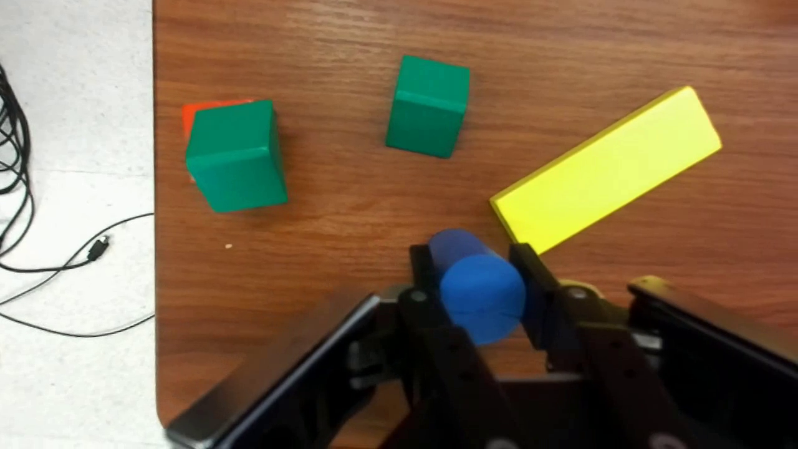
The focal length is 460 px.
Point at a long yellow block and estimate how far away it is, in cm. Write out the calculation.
Pixel: (663, 138)
Endpoints: (507, 230), (706, 113)
Apparent span = √((706 - 507)² + (230 - 113)²) = 231 px
Real span ≈ 9.4 cm
Depth = focal length · real span / apparent span = 460 · 9.4 / 231 = 18.7 cm
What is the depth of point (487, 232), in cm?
21.7
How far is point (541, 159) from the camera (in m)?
0.211
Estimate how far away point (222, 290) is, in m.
0.224
